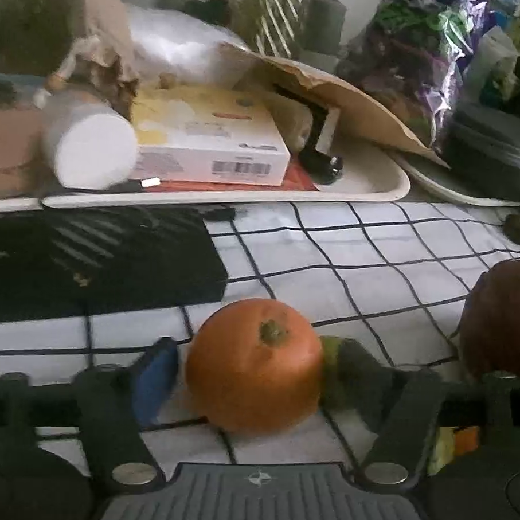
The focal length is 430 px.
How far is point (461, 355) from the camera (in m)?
0.194
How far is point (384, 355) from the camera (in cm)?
20.3
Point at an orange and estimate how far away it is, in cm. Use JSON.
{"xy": [255, 365], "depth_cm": 13.2}
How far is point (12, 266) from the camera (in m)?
0.180
